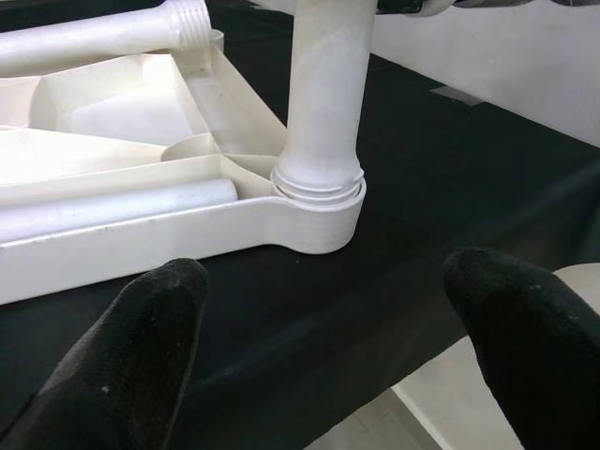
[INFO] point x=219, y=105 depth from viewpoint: 36 cm.
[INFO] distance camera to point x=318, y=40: 16 cm.
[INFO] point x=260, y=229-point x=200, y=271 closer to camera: Point x=200, y=271.
